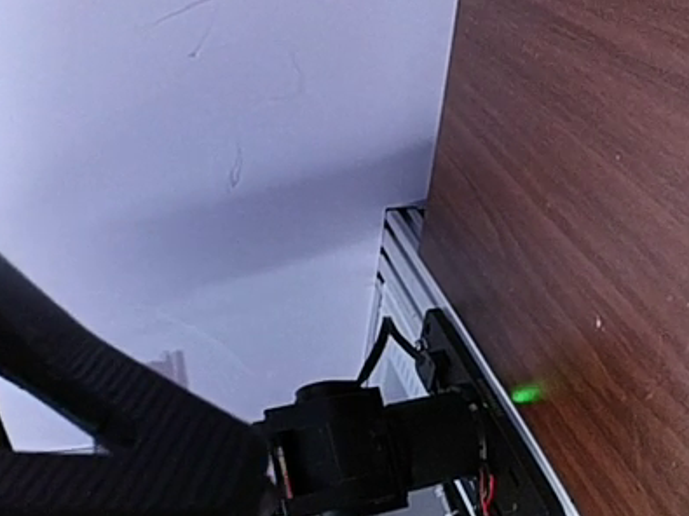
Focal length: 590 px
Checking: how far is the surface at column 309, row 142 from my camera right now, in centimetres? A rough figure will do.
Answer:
48 cm
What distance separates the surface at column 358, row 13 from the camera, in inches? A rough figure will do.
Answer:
16 in
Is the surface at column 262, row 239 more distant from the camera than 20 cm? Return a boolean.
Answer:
True
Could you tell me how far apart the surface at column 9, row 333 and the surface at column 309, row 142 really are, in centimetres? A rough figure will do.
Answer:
42 cm
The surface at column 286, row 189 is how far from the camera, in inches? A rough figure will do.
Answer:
20 in
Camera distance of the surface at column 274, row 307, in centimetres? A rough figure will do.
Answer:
58 cm
